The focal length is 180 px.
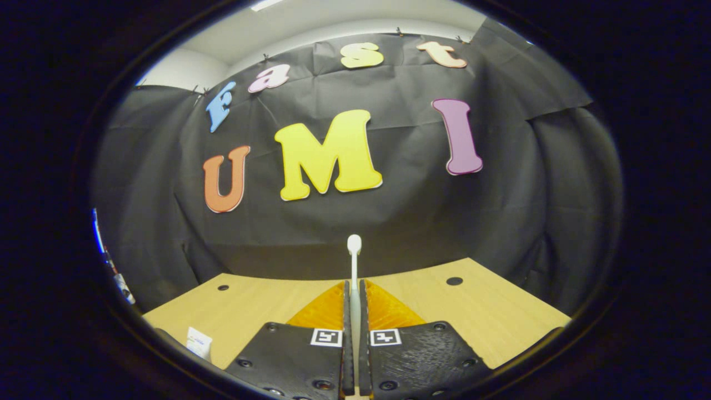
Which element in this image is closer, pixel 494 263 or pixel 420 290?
pixel 420 290

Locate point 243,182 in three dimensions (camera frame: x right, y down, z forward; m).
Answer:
(-0.464, -0.101, 0.608)

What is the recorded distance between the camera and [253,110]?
0.60m

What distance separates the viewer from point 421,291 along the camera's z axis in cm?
43.4

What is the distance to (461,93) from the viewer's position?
456 mm

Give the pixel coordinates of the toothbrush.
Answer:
(353,261)

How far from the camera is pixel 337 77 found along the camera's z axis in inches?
22.02

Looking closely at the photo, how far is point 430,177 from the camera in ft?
1.71

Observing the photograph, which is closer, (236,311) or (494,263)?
(236,311)

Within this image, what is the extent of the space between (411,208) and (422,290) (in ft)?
0.96

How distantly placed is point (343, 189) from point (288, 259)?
361 mm

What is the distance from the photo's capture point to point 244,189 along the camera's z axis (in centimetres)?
60.7

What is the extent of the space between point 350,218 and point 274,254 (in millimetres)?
336

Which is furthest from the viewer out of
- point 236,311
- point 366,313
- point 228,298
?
point 228,298

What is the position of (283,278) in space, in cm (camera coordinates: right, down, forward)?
(-29.9, 33.6, 61.1)

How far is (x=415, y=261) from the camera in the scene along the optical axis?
1.959 ft

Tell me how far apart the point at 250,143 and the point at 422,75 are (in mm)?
778

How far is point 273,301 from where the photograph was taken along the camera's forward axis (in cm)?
43.8
